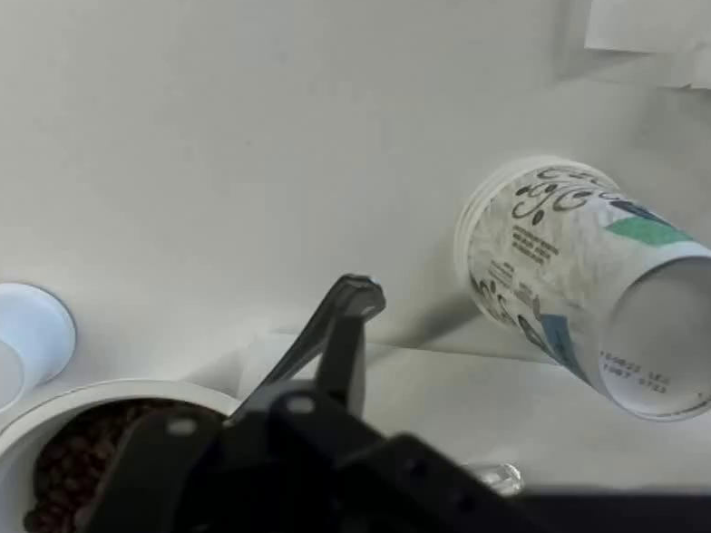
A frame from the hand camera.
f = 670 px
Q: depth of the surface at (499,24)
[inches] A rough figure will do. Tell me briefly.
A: Estimated at 12 in.
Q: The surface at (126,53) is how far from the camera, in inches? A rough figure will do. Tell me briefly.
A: About 12 in from the camera.
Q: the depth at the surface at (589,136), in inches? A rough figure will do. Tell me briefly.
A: 13 in or so.
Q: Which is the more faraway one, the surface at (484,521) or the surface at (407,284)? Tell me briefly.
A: The surface at (407,284) is the farther one.
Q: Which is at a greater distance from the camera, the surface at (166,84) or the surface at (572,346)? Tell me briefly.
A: The surface at (166,84).
